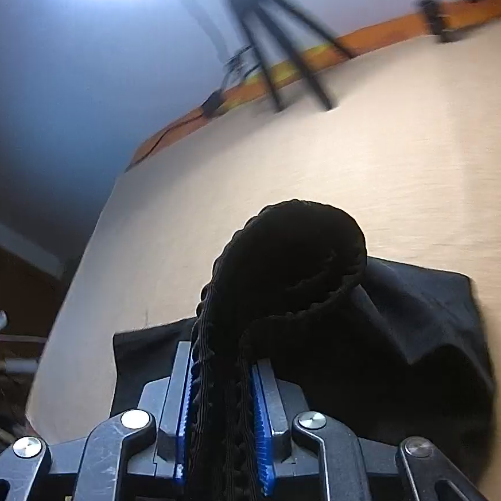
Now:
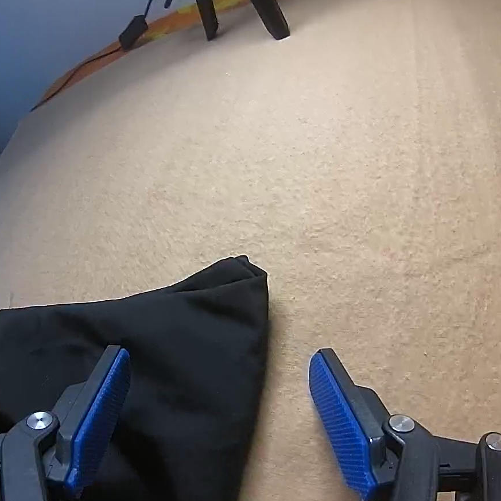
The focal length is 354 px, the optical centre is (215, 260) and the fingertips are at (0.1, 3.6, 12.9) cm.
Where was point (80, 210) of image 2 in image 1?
[204, 244]
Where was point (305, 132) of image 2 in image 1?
[350, 180]
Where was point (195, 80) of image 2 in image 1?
[273, 145]
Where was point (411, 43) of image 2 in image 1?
[419, 102]
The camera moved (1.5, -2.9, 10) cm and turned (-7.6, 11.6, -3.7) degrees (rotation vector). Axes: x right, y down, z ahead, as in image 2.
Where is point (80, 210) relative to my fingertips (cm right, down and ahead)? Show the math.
In image 1: (204, 244)
Lens distortion: too large to triangulate
Estimated depth ≈ 25.1 cm
Right of the camera ≈ -10.2 cm
Down from the camera ≈ -3.8 cm
Offset = (right, down, depth) - fingertips = (-10.2, -3.8, 25.1) - (0.1, 3.6, 12.9) = (-10.3, -7.4, 12.2) cm
Would closing now pinch that exact spot? no
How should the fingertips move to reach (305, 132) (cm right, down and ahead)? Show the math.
In image 1: (350, 180)
Lens distortion: too large to triangulate
Estimated depth ≈ 17.2 cm
Right of the camera ≈ 4.7 cm
Down from the camera ≈ -6.7 cm
Offset = (right, down, depth) - fingertips = (4.7, -6.7, 17.2) - (0.1, 3.6, 12.9) = (4.6, -10.3, 4.3) cm
Would closing now pinch that exact spot? no
